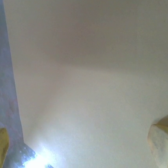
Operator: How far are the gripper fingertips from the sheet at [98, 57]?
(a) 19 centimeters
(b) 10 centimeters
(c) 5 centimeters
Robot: (c) 5 centimeters
